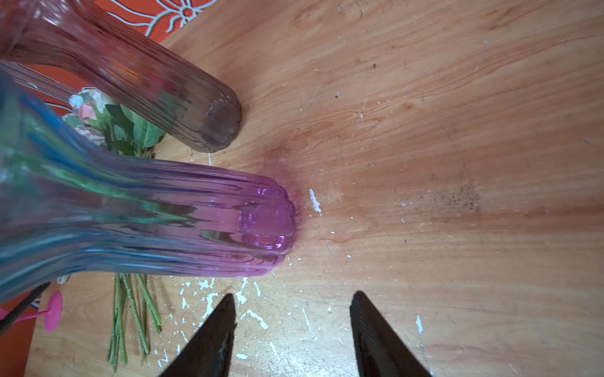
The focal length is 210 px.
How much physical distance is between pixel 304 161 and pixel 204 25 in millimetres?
377

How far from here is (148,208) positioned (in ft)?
0.383

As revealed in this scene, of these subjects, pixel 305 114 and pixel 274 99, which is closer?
pixel 305 114

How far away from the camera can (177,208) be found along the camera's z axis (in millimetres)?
130

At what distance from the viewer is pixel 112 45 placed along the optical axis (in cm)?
19.3

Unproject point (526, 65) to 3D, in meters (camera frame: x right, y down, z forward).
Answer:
(0.200, -0.094, 0.182)

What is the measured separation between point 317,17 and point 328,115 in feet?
0.481

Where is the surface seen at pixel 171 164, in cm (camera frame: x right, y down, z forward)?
(-8.4, -1.1, 14.3)

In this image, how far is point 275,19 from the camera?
13.30 inches

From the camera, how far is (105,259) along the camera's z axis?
0.106m

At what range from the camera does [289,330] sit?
0.226m

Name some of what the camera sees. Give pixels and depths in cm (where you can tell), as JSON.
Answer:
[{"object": "purple glass vase", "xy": [196, 221]}, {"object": "empty brownish vase", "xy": [164, 91], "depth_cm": 23.3}]

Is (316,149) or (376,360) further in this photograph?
(316,149)

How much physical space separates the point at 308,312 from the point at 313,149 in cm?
17.0

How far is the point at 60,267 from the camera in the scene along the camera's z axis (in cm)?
8.8

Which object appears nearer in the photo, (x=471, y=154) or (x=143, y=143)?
(x=471, y=154)

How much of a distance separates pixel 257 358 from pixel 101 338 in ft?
1.097

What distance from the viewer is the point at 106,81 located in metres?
0.204
